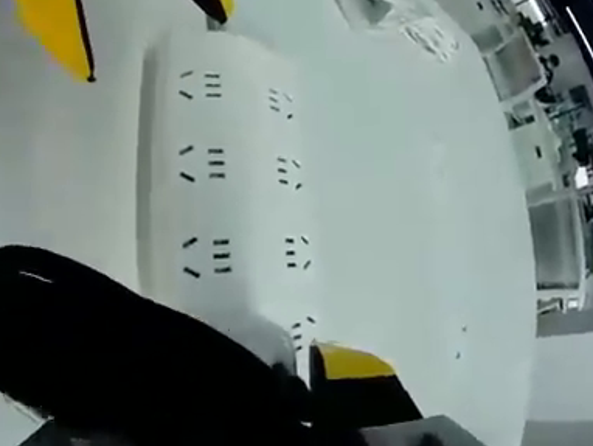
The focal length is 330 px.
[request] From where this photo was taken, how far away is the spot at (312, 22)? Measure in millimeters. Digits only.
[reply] 287
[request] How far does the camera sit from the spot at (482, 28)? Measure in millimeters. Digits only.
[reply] 1774
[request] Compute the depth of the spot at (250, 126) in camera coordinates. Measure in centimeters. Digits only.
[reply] 18.1
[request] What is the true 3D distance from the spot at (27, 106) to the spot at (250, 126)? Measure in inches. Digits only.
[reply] 5.1
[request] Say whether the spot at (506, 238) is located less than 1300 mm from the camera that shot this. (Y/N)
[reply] Y
